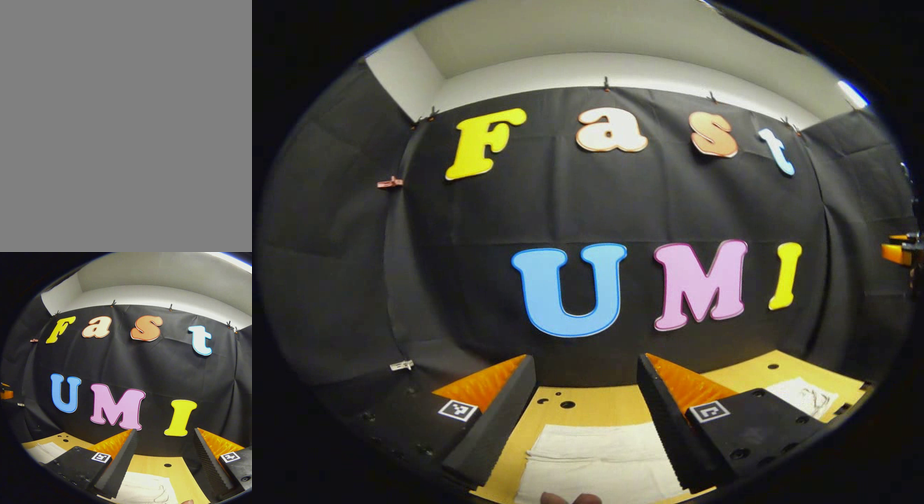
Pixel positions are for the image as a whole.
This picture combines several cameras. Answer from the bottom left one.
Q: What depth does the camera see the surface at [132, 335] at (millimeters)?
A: I'd say 755 millimeters.
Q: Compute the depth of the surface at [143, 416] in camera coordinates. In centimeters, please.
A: Roughly 67.1 centimeters from the viewpoint.
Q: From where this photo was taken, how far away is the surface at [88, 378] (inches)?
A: 30.2 inches, roughly.
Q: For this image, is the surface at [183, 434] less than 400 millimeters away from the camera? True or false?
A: false
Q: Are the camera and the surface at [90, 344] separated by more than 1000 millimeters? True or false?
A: false
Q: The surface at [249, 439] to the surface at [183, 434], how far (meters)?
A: I get 0.512 meters.
